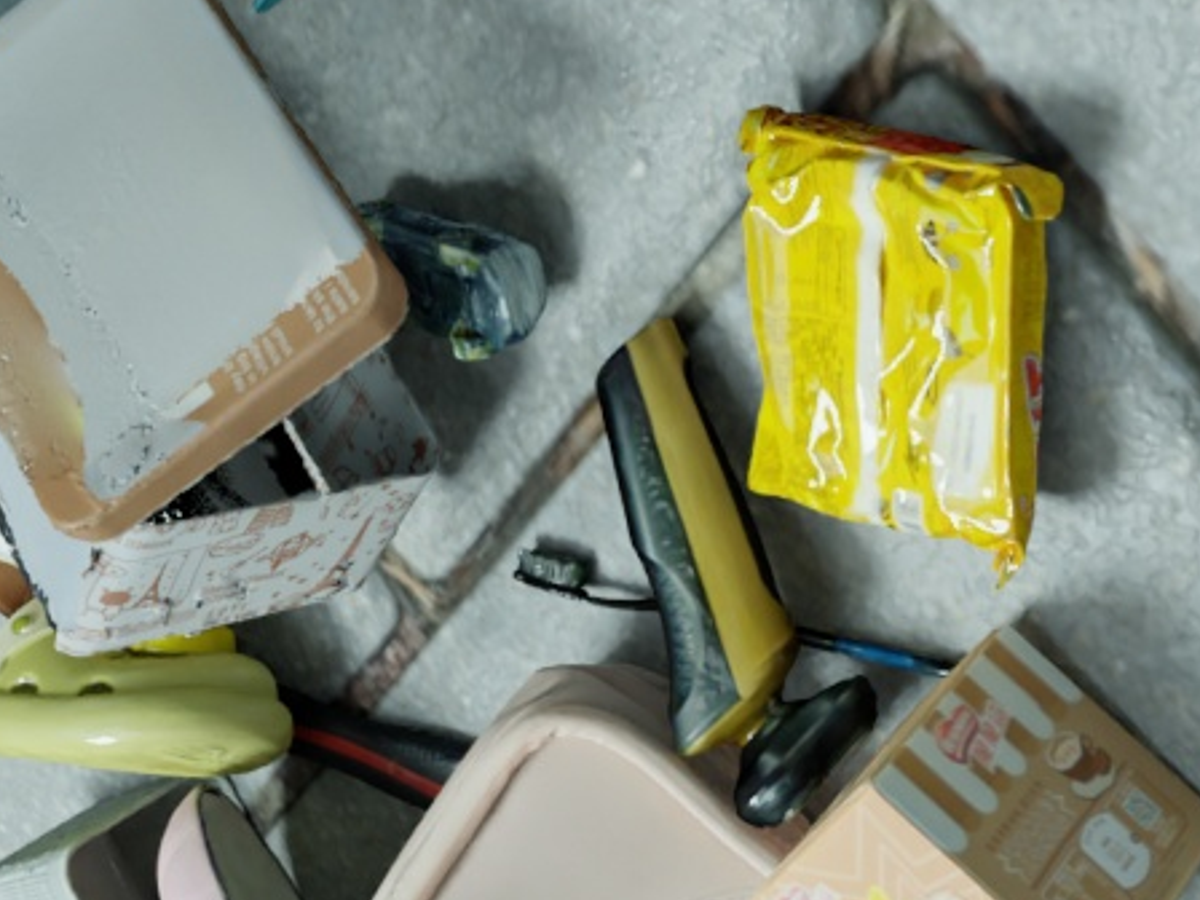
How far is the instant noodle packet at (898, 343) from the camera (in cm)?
72.7
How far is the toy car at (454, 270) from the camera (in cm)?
83.4
